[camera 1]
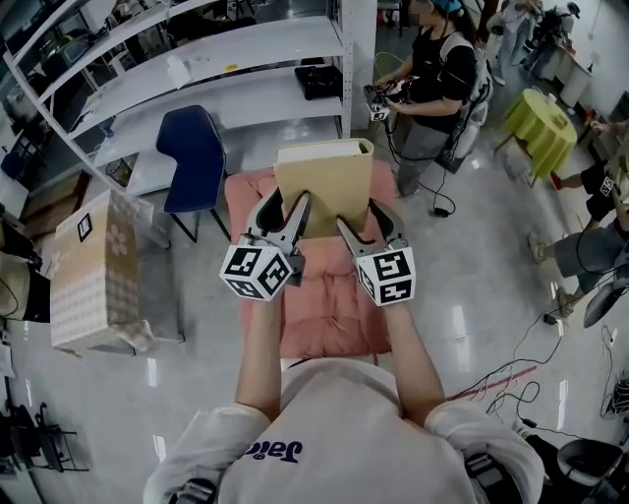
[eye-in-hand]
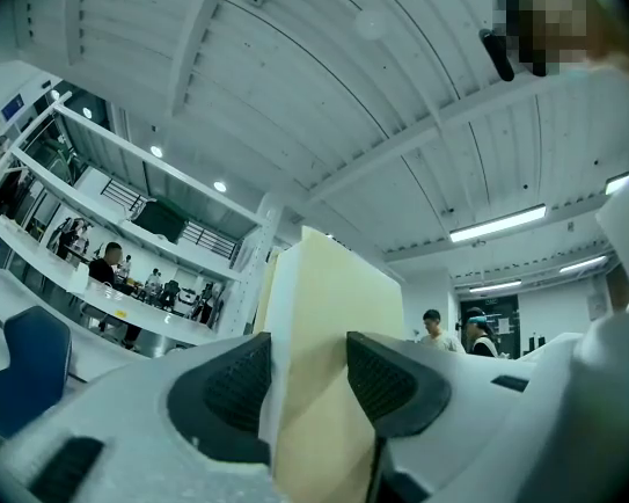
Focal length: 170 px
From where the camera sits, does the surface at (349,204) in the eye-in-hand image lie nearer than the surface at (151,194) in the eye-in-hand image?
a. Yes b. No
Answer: b
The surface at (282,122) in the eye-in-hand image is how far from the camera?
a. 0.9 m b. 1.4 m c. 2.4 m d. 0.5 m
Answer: b
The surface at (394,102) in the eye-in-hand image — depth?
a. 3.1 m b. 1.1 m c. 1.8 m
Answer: b
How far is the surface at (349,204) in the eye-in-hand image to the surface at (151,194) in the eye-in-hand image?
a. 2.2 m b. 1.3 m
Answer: a
